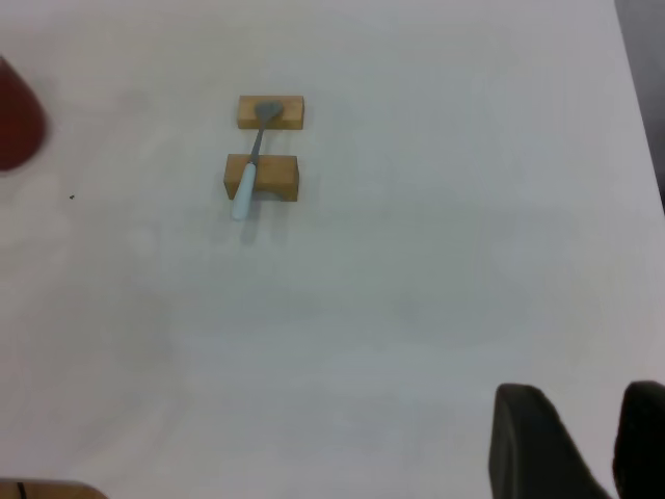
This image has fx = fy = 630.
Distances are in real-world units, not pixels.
Next, the distance between the point at (x=354, y=270) and the point at (x=413, y=121).
Answer:
16.9cm
Tell me the distance between the camera and the point at (x=528, y=164).
Answer:
57.0cm
How far is the point at (x=536, y=384) from me, looking through this camera?
Answer:
47.3cm
